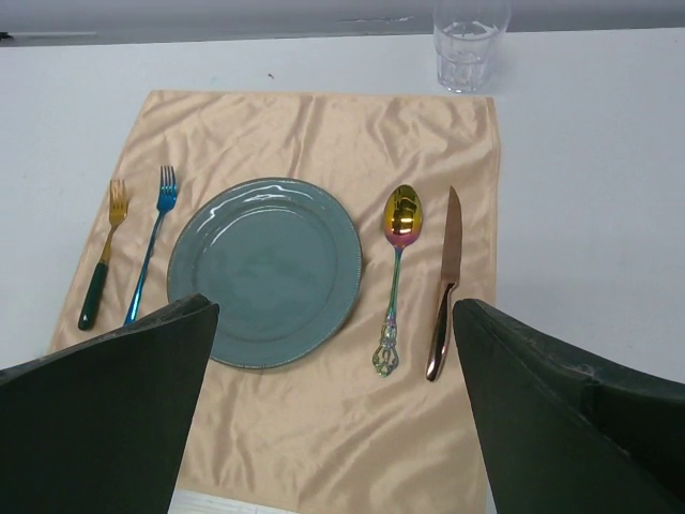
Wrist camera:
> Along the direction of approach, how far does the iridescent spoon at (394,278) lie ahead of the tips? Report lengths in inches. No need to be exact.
Around 7 in forward.
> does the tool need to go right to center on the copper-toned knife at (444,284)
Yes
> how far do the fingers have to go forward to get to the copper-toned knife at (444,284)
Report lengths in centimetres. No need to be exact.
The copper-toned knife at (444,284): 18 cm.
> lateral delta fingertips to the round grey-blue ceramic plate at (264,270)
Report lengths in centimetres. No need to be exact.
8 cm to the left or so.
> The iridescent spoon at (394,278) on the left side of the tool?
No
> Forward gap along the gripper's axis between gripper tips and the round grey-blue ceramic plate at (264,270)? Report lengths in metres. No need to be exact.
Approx. 0.21 m.
